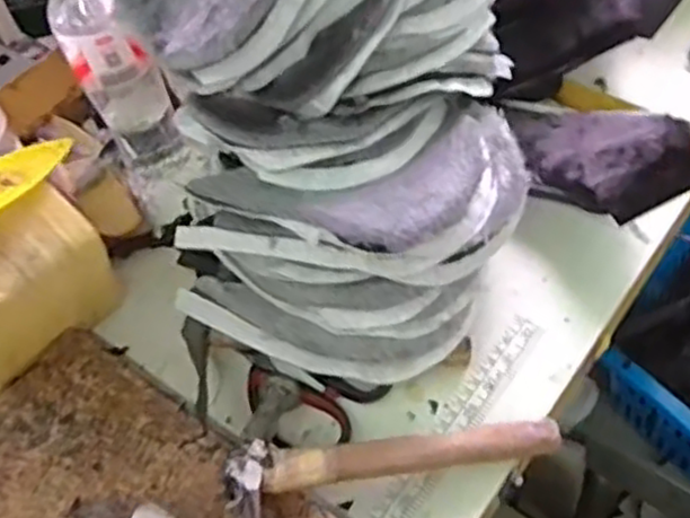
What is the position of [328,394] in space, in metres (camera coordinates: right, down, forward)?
(-0.009, 0.094, 0.572)

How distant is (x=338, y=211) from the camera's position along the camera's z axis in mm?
519

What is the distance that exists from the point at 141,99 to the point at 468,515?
0.441 metres

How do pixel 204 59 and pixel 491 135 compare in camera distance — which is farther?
pixel 491 135

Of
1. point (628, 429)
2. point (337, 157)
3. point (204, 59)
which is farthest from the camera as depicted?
point (628, 429)

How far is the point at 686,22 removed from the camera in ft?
2.372

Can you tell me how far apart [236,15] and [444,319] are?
0.826ft

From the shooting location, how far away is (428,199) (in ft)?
1.723

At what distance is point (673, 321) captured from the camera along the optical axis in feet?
2.957

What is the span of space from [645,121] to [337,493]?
35.9 cm

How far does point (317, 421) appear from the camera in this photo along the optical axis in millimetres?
574

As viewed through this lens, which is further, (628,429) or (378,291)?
(628,429)

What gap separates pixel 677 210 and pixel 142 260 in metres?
0.448

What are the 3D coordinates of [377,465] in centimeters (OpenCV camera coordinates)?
(2.2, 12.8, 51.0)

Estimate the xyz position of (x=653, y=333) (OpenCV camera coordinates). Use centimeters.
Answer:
(36.4, 8.5, 90.7)

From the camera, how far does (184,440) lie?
54.5 centimetres

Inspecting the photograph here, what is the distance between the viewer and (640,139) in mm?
578

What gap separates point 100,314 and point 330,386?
199 mm

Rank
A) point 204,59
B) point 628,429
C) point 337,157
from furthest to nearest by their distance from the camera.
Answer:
point 628,429 > point 337,157 > point 204,59

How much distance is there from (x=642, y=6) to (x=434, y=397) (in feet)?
1.191

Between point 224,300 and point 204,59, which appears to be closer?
point 204,59

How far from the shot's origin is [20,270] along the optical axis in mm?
539

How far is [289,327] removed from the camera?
560mm
